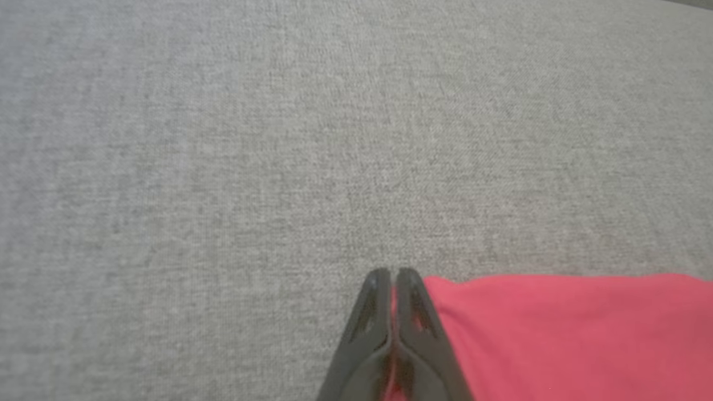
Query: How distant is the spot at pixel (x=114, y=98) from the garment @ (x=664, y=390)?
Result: 17.5 centimetres.
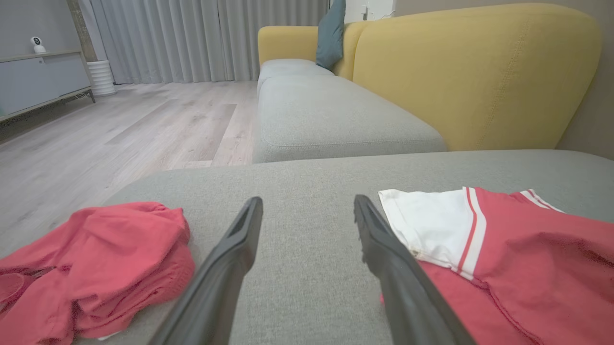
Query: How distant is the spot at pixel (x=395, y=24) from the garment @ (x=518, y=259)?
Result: 119.1 centimetres.
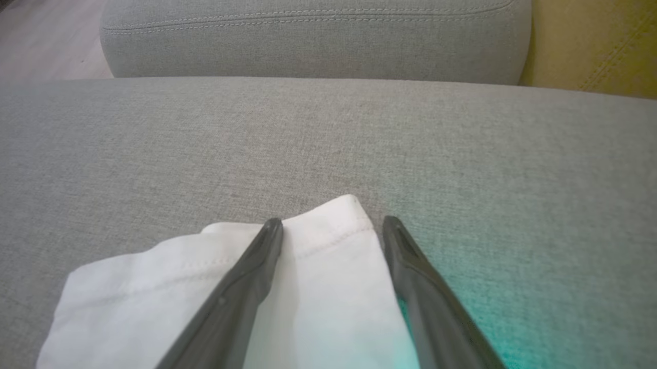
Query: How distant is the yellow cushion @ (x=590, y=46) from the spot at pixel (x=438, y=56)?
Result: 14.3 centimetres.
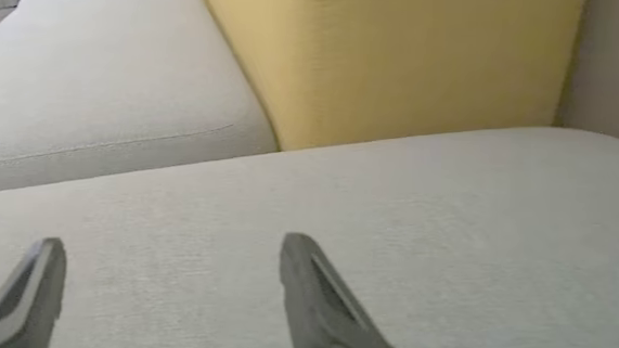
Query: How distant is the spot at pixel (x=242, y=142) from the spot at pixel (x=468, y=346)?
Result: 44.5 centimetres.
